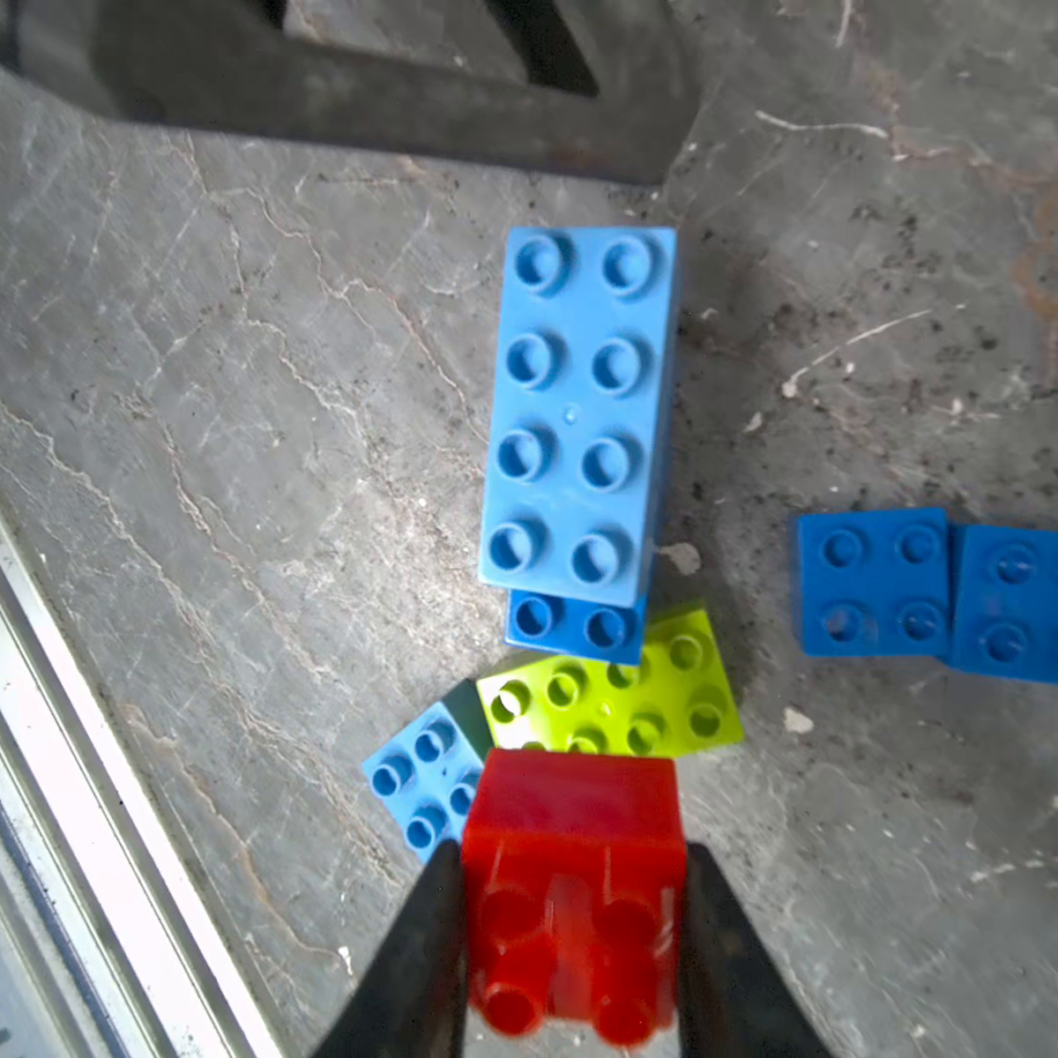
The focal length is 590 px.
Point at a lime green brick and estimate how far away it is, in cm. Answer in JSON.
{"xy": [569, 703], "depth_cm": 15.1}
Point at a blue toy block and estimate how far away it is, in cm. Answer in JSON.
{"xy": [580, 420], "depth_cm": 11.0}
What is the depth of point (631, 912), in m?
0.082
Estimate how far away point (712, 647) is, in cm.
14.6
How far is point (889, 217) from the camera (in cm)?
15.0
